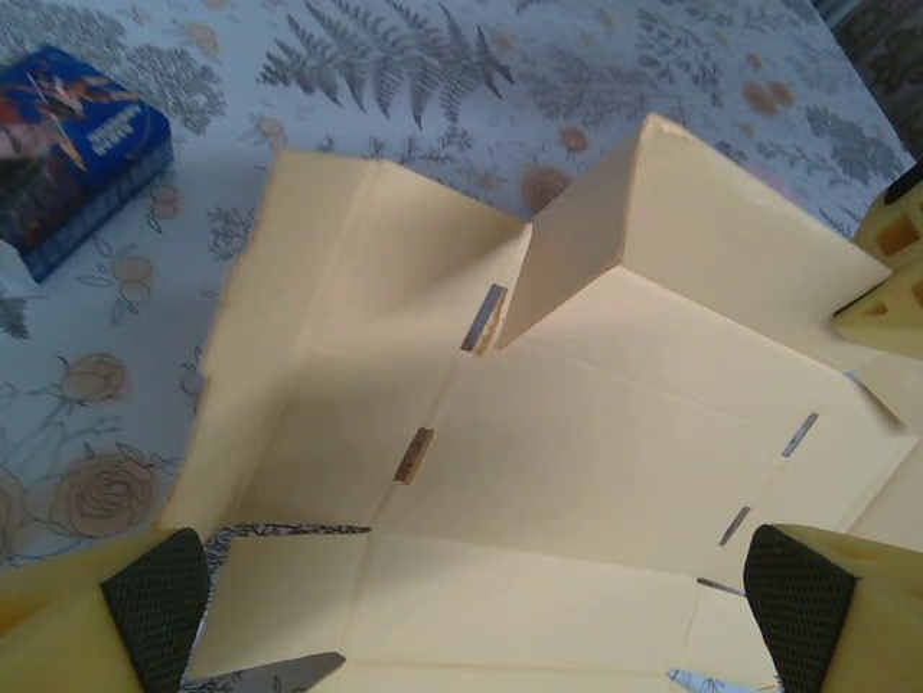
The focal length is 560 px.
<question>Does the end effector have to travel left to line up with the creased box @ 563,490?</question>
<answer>No.</answer>
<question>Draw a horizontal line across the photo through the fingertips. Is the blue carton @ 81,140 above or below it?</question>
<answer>Above.</answer>
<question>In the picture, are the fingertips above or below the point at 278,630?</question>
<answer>Above.</answer>
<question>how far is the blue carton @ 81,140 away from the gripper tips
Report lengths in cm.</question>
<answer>19.6</answer>
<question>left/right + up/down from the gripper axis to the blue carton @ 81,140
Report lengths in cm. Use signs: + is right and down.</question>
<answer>[-13.4, -5.2]</answer>
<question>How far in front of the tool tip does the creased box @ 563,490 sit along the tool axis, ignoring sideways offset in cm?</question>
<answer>7.5</answer>
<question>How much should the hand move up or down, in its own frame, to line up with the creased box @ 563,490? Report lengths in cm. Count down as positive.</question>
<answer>5.0</answer>
